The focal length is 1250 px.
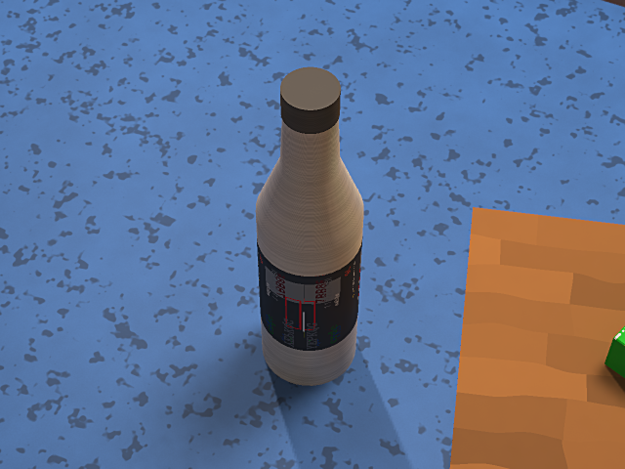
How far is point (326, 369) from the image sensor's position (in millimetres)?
769

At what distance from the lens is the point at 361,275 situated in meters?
0.833

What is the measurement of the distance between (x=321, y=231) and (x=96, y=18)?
15.95 inches

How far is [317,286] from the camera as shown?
0.697 meters

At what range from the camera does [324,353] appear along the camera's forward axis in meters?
0.753

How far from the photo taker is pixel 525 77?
37.38 inches

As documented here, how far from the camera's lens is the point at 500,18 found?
991mm

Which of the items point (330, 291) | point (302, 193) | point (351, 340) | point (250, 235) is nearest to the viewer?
point (302, 193)

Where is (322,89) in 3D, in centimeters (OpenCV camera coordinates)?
(0.5, -7.2, 61.6)

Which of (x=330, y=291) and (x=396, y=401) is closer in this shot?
(x=330, y=291)

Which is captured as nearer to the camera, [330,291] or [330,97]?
[330,97]

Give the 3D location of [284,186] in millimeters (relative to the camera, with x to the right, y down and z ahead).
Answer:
(-15, -25, 656)

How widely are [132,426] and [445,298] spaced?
0.220m

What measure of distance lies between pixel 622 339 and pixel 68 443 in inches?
13.50

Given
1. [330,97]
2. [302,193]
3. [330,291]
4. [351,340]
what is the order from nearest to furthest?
[330,97], [302,193], [330,291], [351,340]

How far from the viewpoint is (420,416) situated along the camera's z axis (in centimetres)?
76.6

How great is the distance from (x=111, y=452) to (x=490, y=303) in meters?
0.262

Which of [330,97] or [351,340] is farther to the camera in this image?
[351,340]

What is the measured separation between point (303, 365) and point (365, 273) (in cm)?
9.9

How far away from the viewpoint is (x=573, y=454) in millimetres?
750

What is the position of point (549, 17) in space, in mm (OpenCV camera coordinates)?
(188, -173, 992)

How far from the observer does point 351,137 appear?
2.987ft

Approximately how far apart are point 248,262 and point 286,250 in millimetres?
167
